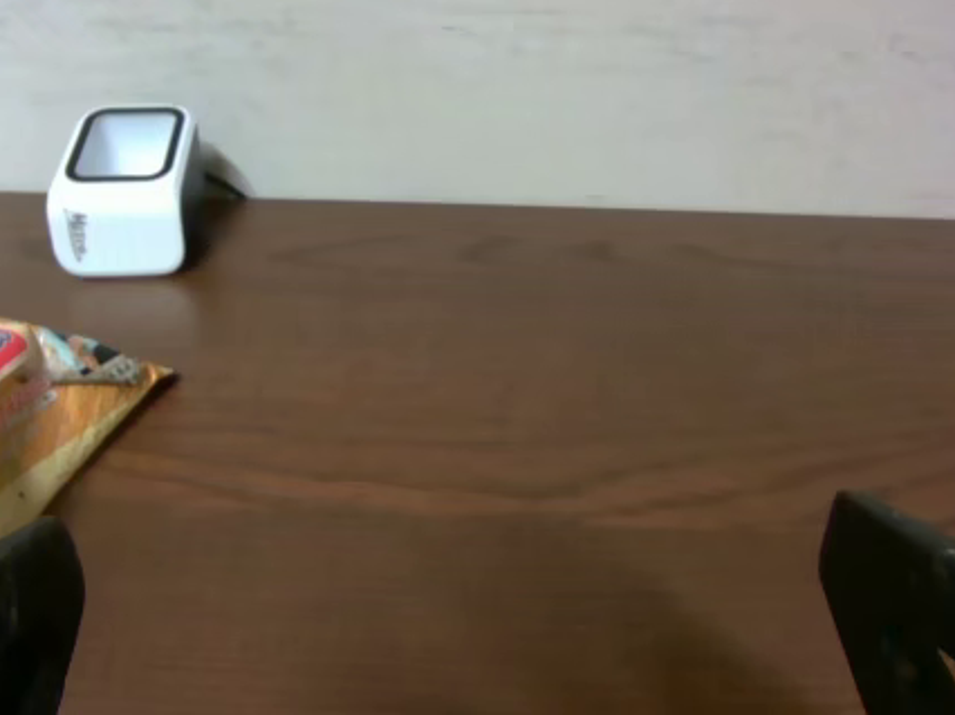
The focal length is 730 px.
distance camera the snack bag located at x=16, y=397
Approx. 30.8 centimeters.
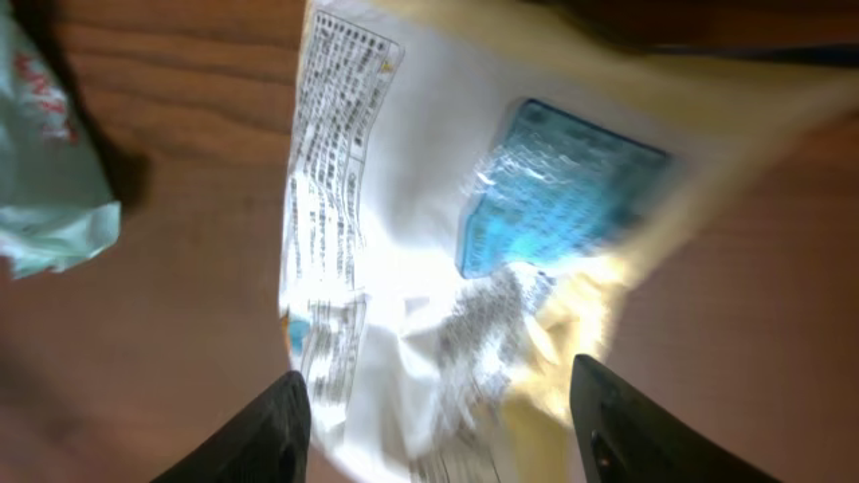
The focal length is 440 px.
distance camera the teal packet located at x=58, y=203
Approx. 16.7 centimeters.
